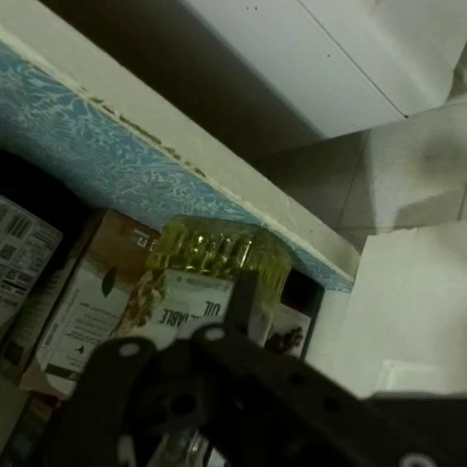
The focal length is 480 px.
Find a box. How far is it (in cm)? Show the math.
Position in the image: (71, 312)
Opposite edges: (22, 388), (133, 220)
Apparent size = √((133 - 22)² + (388 - 220)²) = 201 px
Real size ≈ 13.1 cm
Distance = focal length · real size / apparent size = 480 · 13.1 / 201 = 31.3 cm
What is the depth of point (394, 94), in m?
0.279
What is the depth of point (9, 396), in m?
0.450
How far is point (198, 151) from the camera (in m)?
0.235
